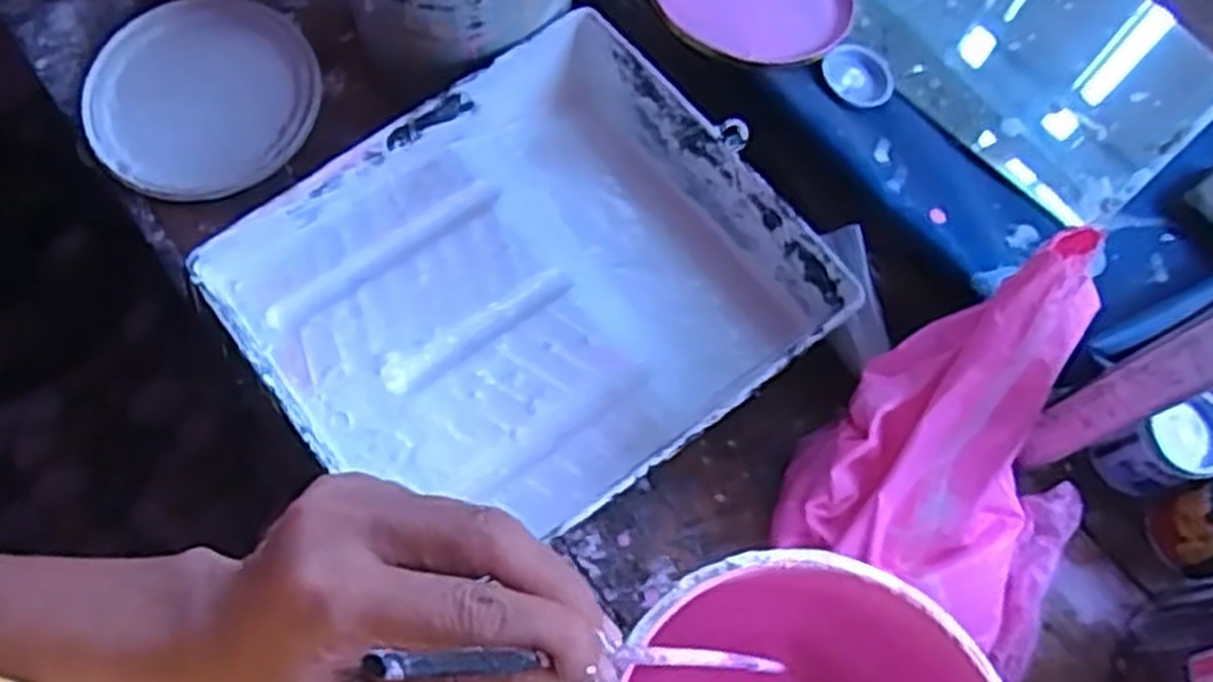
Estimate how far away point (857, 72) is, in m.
0.661
